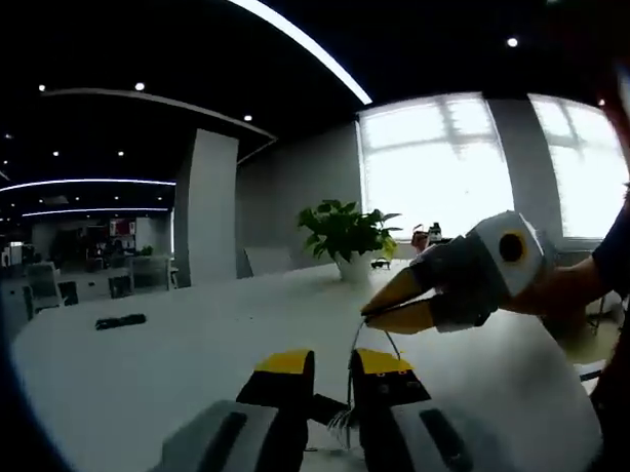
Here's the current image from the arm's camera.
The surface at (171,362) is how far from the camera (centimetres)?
23 centimetres

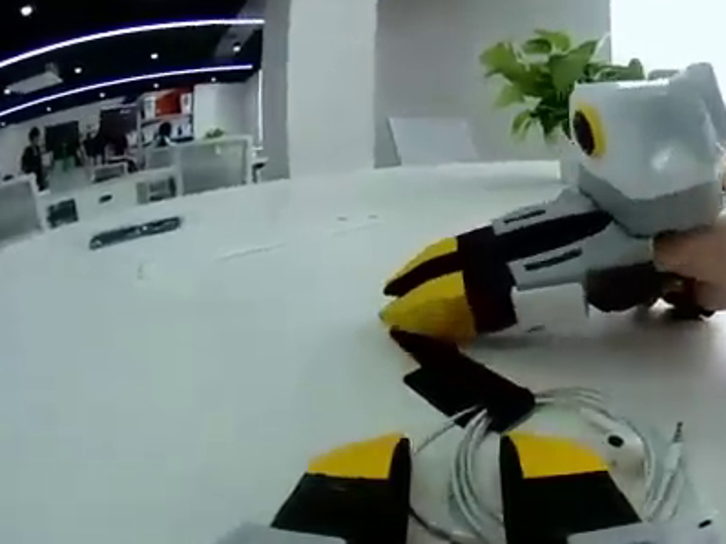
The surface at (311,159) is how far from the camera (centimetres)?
267 centimetres

